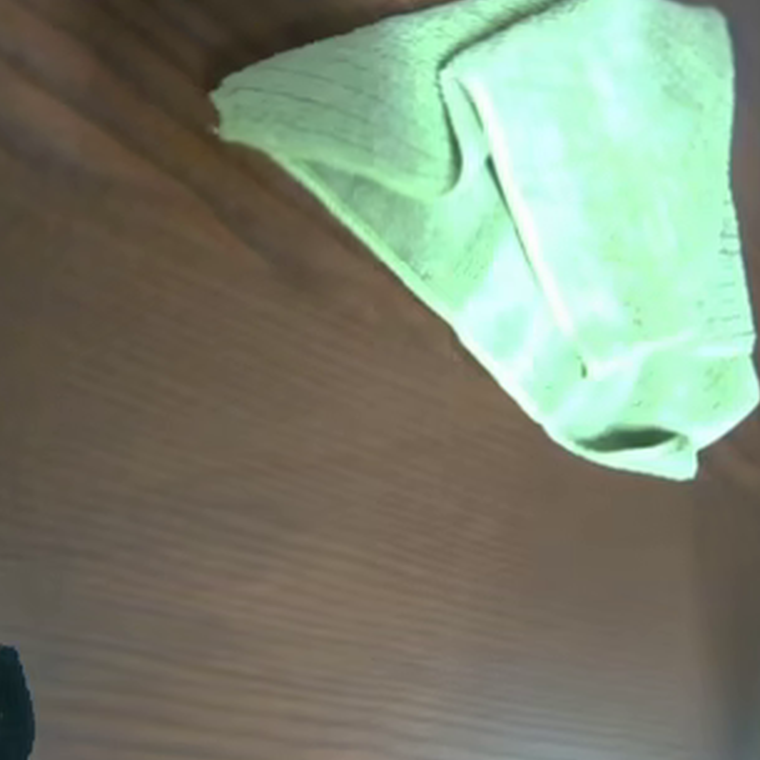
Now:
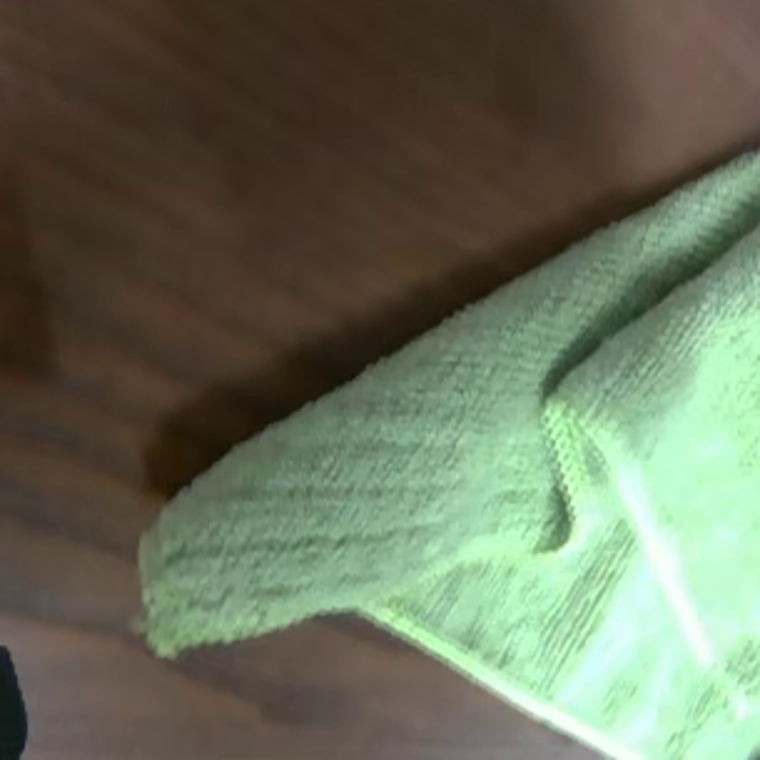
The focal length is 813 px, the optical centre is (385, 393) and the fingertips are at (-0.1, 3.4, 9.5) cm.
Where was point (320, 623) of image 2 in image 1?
[303, 214]
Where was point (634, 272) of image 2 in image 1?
[490, 13]
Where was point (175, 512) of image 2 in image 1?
[232, 74]
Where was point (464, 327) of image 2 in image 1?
[386, 27]
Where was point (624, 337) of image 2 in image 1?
[485, 42]
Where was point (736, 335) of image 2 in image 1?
[555, 46]
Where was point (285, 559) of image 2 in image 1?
[296, 105]
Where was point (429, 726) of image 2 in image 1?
[378, 320]
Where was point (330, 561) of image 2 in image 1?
[320, 115]
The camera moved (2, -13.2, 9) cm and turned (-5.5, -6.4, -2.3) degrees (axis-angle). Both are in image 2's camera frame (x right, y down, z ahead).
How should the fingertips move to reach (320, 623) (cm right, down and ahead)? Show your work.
Same point in image 1: (303, 214)
Lens distortion: small
With the camera's turn undone = (303, 214) rotated by (5.5, 6.4, 2.3) degrees = (402, 130)
Parallax in y = 130 - 623 = -493 px
Pixels from centre = 130 - 393 = -263 px
Depth = (focal length · move down - pixels from centre · move ahead) / parallax = (813 · (-13.2) - (-263) · 9) / (-493) = (-10731.6 - (-2367)) / (-493) = -8364.6 / (-493) = 17.0 cm
Right of the camera = (x - centre x) · depth / focal length = (320 - 385) · 17.0 / 813 = -1.4 cm
Down from the camera = (y - centre y) · depth / focal length = (623 - 393) · 17.0 / 813 = 4.8 cm
From the fingertips = (right, down, depth) - fingertips = (-1.4, 4.8, 17.0) - (-0.1, 3.4, 9.5) = (-1.3, 1.4, 7.5) cm
Is that point where the fingertips would close? no
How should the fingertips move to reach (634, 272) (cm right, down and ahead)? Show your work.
Same point in image 1: (490, 13)
Lens distortion: small
With the camera's turn undone = (490, 13) rotated by (5.5, 6.4, 2.3) degrees = (610, -90)
Parallax in y = -90 - 272 = -362 px
Pixels from centre = -90 - 393 = -483 px
Depth = (focal length · move down - pixels from centre · move ahead) / parallax = (813 · (-13.2) - (-483) · 9) / (-362) = (-10731.6 - (-4347)) / (-362) = -6384.6 / (-362) = 17.6 cm
Right of the camera = (x - centre x) · depth / focal length = (634 - 385) · 17.6 / 813 = 5.4 cm
Down from the camera = (y - centre y) · depth / focal length = (272 - 393) · 17.6 / 813 = -2.6 cm
From the fingertips = (right, down, depth) - fingertips = (5.4, -2.6, 17.6) - (-0.1, 3.4, 9.5) = (5.5, -6.0, 8.1) cm
Is that point where the fingertips would close? no
